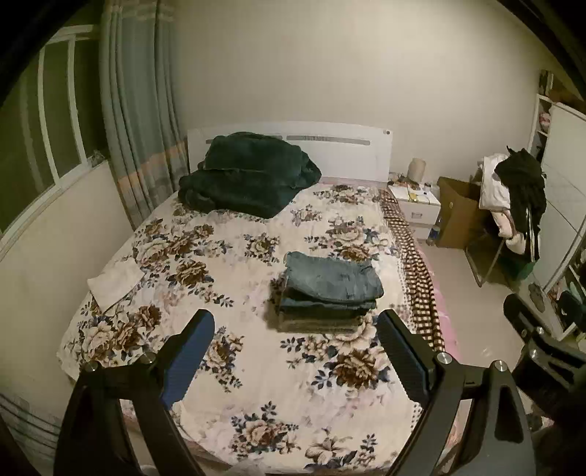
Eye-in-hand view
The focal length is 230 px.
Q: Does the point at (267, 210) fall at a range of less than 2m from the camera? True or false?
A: true
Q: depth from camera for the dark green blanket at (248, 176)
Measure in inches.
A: 55.5
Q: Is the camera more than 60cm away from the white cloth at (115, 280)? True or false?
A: true
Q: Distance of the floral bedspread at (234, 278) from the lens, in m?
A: 0.975
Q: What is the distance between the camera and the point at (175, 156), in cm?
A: 175.4
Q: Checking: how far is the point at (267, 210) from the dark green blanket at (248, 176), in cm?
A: 28.9
